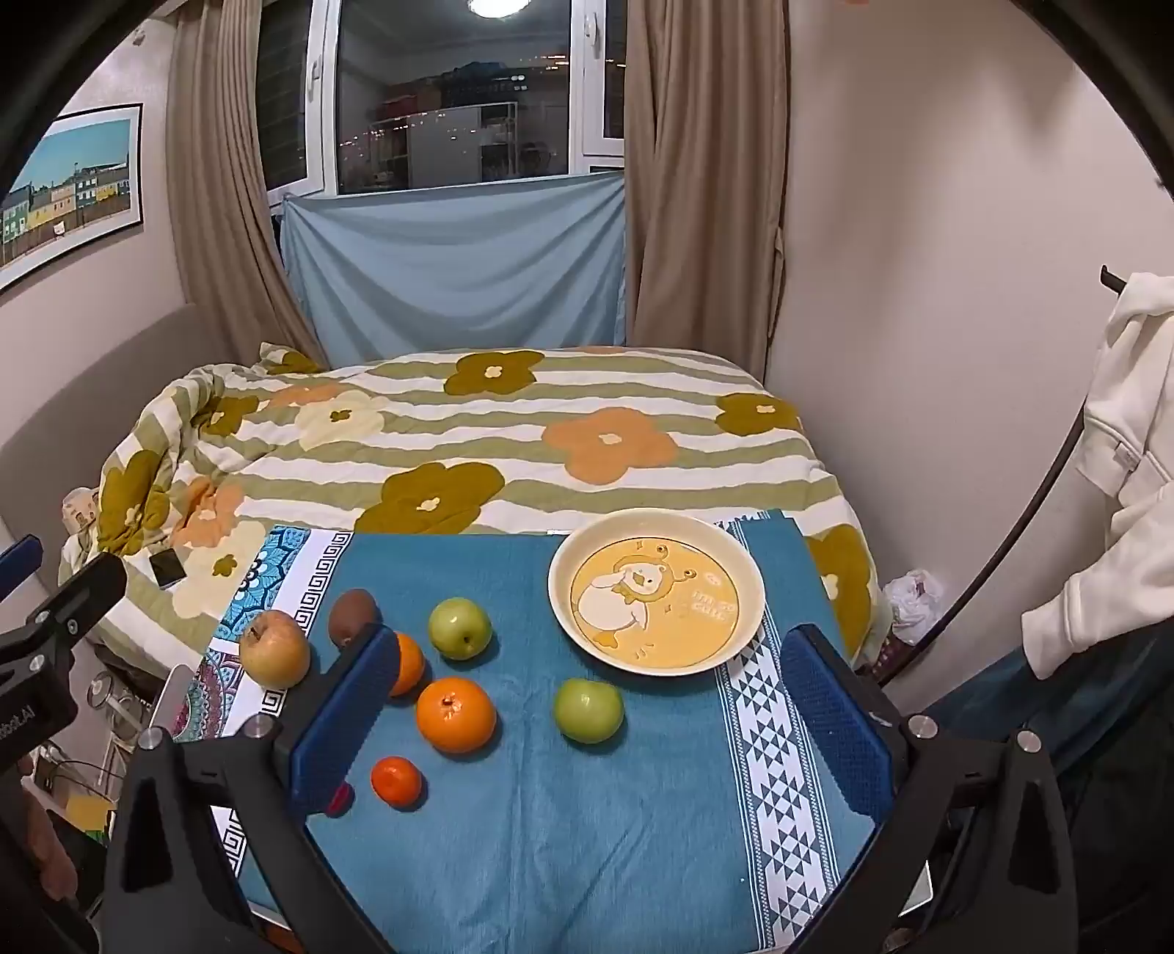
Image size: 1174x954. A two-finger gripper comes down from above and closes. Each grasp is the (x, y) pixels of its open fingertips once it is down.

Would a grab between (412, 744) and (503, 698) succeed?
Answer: Yes

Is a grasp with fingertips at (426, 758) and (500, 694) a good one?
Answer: Yes

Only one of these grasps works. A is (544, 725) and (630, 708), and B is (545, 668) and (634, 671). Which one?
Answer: A

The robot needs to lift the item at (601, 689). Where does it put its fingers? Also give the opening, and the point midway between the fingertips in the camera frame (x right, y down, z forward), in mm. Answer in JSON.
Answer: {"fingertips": [[541, 717], [635, 719]], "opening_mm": 73, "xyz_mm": [0, 166, 317]}

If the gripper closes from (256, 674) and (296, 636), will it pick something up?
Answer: No

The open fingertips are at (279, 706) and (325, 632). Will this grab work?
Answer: No

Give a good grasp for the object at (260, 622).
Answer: [[245, 685], [308, 624]]

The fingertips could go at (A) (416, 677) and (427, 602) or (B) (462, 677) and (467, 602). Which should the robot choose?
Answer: B

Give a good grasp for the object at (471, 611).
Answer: [[422, 625], [506, 649]]

